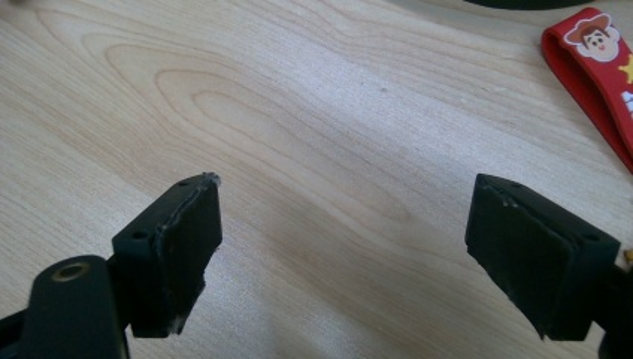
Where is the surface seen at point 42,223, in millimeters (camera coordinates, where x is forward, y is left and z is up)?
(136, 115, -19)

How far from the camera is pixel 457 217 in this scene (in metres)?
0.122

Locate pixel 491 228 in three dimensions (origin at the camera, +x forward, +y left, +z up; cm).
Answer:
(8.3, -4.5, -1.3)

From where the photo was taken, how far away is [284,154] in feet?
0.435

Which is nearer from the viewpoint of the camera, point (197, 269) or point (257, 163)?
point (197, 269)

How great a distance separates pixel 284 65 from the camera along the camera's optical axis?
5.53 inches

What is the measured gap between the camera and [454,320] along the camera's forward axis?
11.5 cm

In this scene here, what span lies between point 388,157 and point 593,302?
77 mm

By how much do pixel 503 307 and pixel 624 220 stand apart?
5.4 cm

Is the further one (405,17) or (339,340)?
(405,17)

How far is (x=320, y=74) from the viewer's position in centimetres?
13.8

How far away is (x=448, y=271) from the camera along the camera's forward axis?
118 millimetres

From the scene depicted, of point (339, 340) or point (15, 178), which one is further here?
point (15, 178)

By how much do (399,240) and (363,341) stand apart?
0.127 feet

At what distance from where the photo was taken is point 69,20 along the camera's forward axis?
0.155m

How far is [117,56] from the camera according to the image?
149 millimetres
